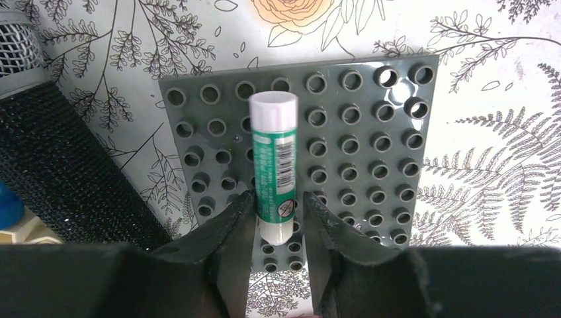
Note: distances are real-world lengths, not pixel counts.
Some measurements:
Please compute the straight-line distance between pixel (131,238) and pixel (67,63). About 0.089 metres.
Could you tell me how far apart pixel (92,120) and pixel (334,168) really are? About 0.129 metres.
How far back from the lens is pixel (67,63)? About 0.133 metres.
